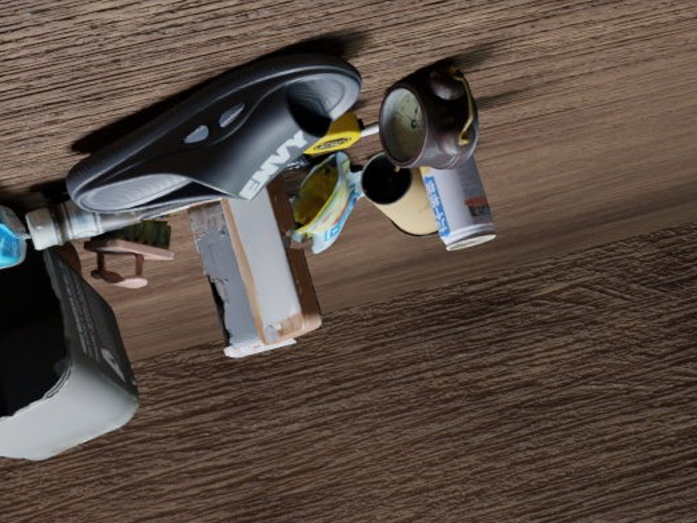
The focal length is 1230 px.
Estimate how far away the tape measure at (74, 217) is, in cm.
119.1
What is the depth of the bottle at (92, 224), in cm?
111.9
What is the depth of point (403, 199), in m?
1.343
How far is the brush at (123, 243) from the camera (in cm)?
127.2
